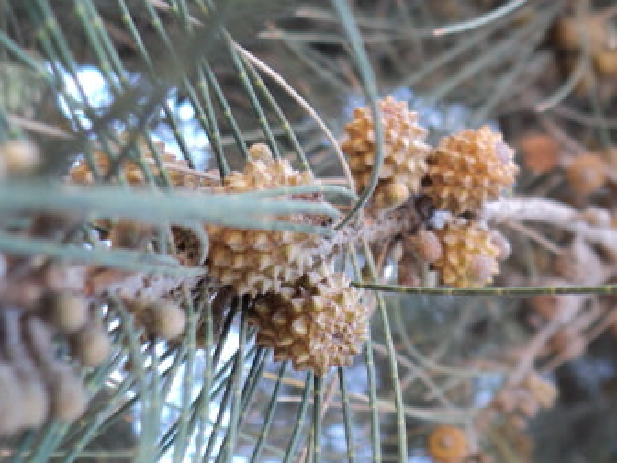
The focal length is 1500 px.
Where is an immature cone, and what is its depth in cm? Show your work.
Pixel: (252, 245)
Endpoints: (248, 294), (269, 149)
Apparent size = sqrt((269 - 248)**2 + (294 - 149)**2) = 147 px
Real size ~ 1.7 cm
Distance = focal length * real size / apparent size = 1500 * 1.7 / 147 = 17.3 cm
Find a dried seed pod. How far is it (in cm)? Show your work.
Pixel: (313, 322)
Endpoints: (254, 324), (366, 318)
Apparent size = sqrt((366 - 254)**2 + (324 - 318)**2) = 112 px
Real size ~ 1.3 cm
Distance = focal length * real size / apparent size = 1500 * 1.3 / 112 = 17.4 cm
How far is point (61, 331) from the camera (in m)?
0.152
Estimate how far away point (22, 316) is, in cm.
15.0
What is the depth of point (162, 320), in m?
0.162
